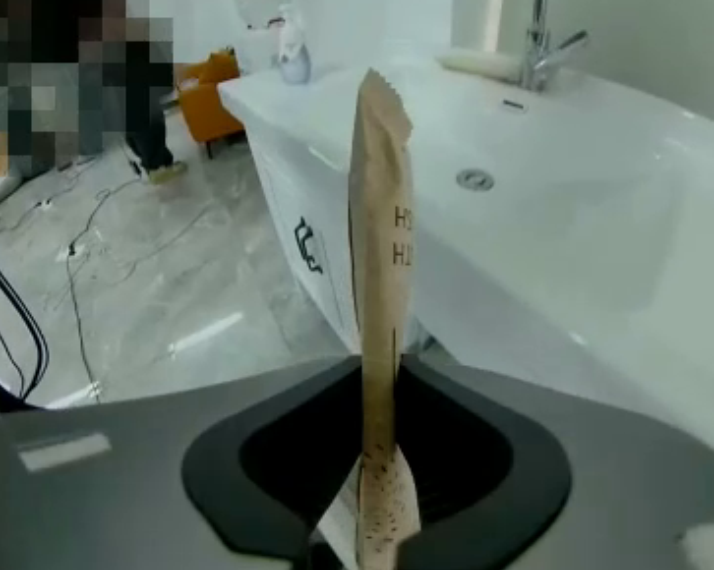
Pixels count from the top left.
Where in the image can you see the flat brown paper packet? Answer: [380, 293]
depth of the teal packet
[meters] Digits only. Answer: Not in this picture.
